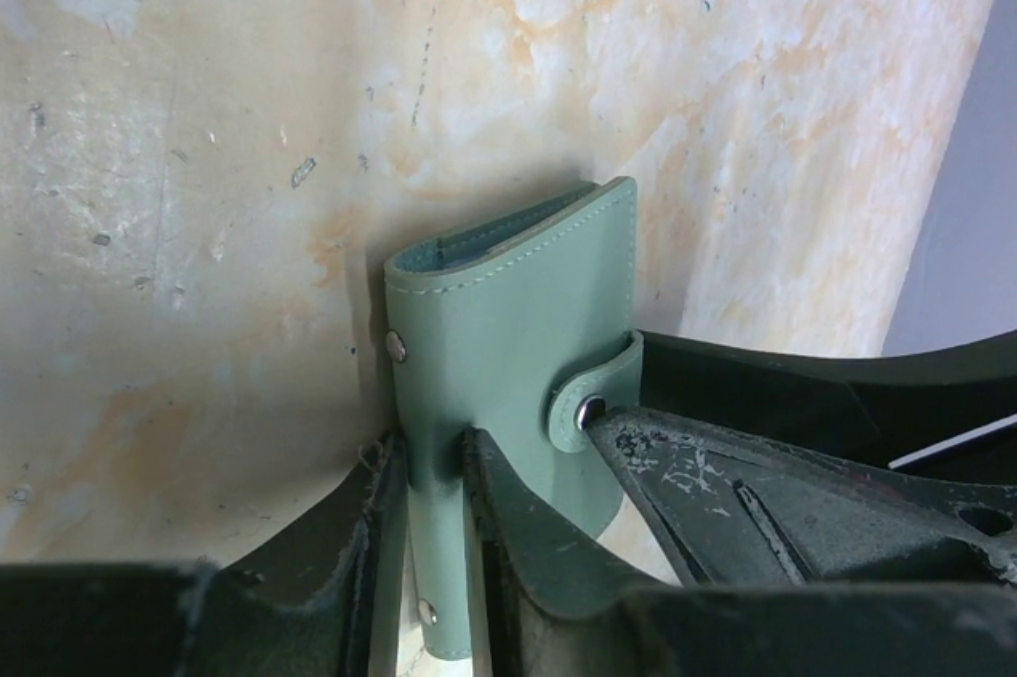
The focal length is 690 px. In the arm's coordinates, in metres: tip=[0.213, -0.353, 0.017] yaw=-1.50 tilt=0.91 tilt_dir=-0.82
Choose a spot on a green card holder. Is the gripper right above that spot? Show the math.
Green card holder: at (511, 340)
Spot straight below the gripper: (431, 445)
Gap right in the picture: about 0.016 m
Gap up in the picture: about 0.023 m
Picture right, in the arm's axes = (cos(yaw), sin(yaw)) = (cos(-1.50), sin(-1.50)) = (0.071, -0.997)
Picture up, in the arm's axes = (-sin(yaw), cos(yaw)) = (0.997, 0.071)
Move = gap right * picture right + gap up * picture up = 0.016 * (0.071, -0.997) + 0.023 * (0.997, 0.071) = (0.024, -0.014) m
Goal = tip + move = (0.213, -0.353) + (0.024, -0.014) = (0.237, -0.367) m
Distance to move = sqrt(0.024^2 + (-0.014)^2) = 0.028 m
Lined up (within 0.02 m)? 0.028 >= 0.02, so no
